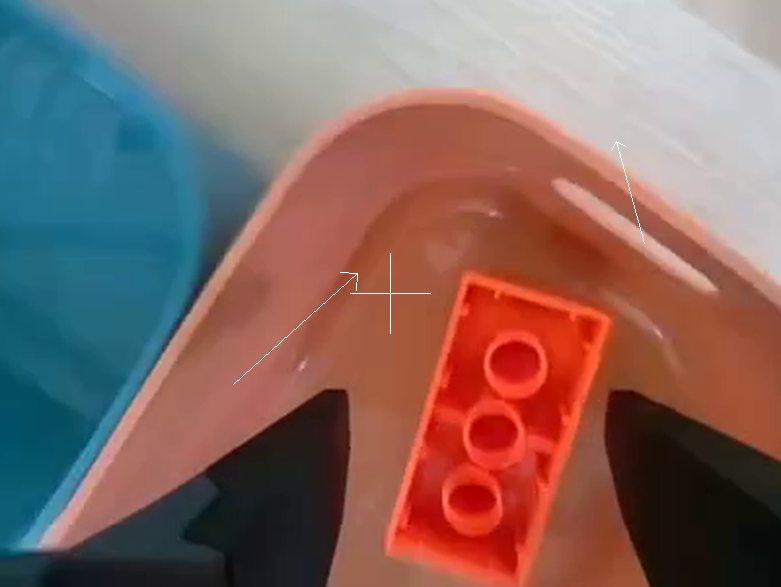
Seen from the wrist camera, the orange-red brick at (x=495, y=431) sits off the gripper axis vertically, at 1 cm down.
